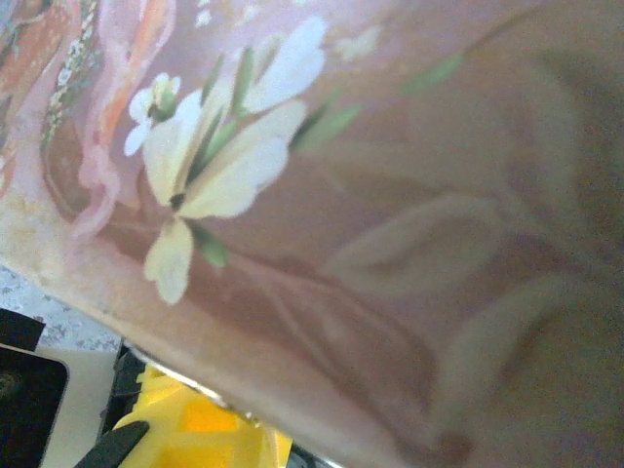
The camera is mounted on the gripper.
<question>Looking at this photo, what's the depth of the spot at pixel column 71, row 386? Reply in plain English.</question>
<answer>Roughly 14.4cm.</answer>
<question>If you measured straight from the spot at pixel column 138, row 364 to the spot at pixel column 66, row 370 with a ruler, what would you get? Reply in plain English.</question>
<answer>Around 2.6cm, point to point.</answer>
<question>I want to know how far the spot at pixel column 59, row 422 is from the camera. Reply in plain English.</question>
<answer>13.8cm or so.</answer>
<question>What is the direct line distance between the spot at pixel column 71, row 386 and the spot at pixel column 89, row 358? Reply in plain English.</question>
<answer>Just about 1.2cm.</answer>
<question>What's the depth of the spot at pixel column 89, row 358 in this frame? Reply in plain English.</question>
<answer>15.3cm, roughly.</answer>
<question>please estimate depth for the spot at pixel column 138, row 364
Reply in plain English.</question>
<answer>Its depth is about 15.0cm.</answer>
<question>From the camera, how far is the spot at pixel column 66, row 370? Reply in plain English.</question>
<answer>Depth: 14.5cm.</answer>
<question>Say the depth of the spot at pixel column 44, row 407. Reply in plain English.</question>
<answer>13.6cm, roughly.</answer>
